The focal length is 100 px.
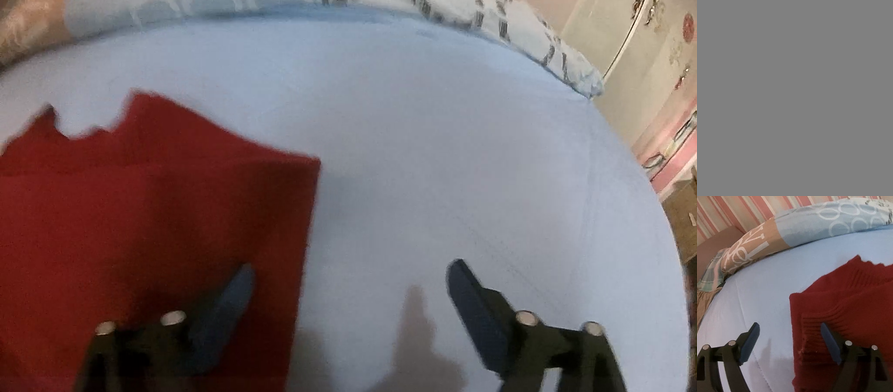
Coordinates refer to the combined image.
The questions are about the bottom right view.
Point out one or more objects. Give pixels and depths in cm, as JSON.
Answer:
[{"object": "pale blue quilted bedspread", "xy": [760, 290], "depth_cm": 28.5}]

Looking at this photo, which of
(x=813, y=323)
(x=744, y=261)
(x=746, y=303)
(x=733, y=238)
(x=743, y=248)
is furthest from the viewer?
(x=733, y=238)

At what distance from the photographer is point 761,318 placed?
0.20 meters

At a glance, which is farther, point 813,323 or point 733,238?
point 733,238

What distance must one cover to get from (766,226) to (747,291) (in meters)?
0.35

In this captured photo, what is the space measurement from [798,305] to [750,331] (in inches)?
3.32

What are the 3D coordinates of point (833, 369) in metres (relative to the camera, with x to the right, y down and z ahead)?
(0.043, 0.081, 0.079)

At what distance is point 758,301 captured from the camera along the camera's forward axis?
0.25 meters

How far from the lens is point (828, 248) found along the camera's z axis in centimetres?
28.5

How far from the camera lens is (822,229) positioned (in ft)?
1.07

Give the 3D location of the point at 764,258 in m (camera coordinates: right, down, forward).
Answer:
(-0.163, -0.195, 0.504)

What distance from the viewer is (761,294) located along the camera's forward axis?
0.875 ft

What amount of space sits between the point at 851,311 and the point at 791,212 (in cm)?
49.9

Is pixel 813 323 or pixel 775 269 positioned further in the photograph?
pixel 775 269

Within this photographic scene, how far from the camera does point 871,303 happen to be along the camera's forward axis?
4.24 inches

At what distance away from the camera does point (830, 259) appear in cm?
24.0

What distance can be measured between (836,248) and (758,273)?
318mm

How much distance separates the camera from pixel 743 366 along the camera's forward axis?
131mm
